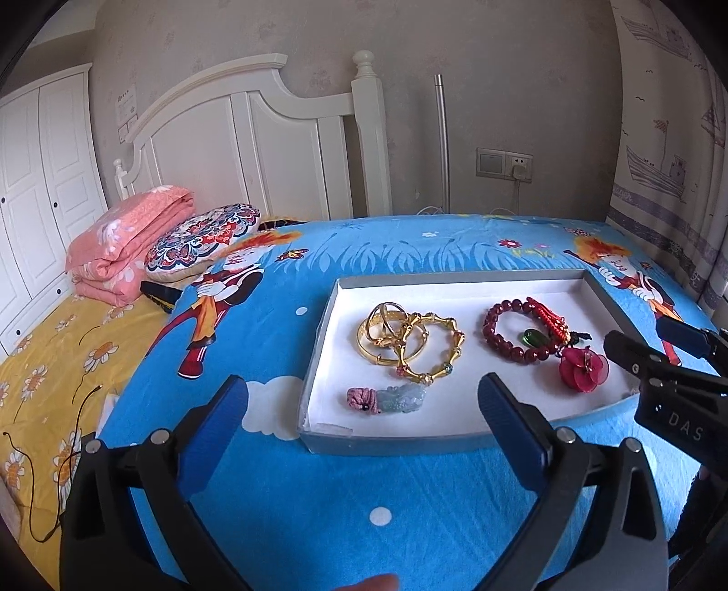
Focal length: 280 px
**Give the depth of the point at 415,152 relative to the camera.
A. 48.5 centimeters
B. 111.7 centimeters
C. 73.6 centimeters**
C

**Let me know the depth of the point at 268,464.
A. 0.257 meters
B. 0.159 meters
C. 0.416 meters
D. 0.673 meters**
B

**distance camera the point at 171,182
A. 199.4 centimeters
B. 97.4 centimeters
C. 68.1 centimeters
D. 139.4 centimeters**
B

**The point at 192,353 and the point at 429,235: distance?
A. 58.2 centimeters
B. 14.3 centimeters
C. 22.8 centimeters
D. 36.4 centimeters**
D

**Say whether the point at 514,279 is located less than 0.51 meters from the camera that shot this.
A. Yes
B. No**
A

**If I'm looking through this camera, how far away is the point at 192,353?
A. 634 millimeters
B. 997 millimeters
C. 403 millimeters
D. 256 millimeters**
D

